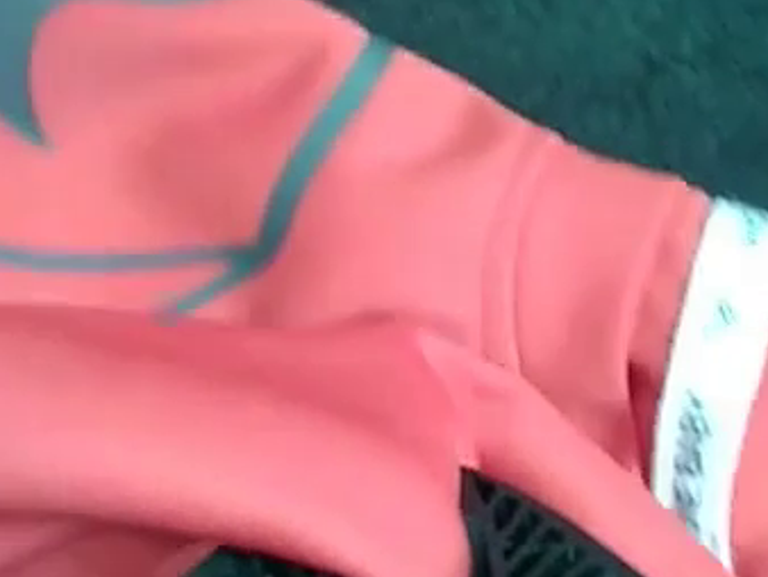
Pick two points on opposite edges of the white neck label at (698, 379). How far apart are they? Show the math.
Physical span ≈ 1.3 cm
Opposite edges: (666, 373), (757, 391)
Span in pixels = √((757 − 666)² + (391 − 373)²) = 93 px
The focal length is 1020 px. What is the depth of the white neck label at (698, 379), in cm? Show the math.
Distance = focal length × physical span ÷ span in pixels = 1020 × 1.3 ÷ 93 = 14.3 cm
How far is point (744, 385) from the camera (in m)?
0.14
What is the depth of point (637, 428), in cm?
14.4
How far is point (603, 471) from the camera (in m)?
0.14
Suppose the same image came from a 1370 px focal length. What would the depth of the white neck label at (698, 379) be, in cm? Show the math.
Distance = focal length × physical span ÷ span in pixels = 1370 × 1.3 ÷ 93 = 19.2 cm
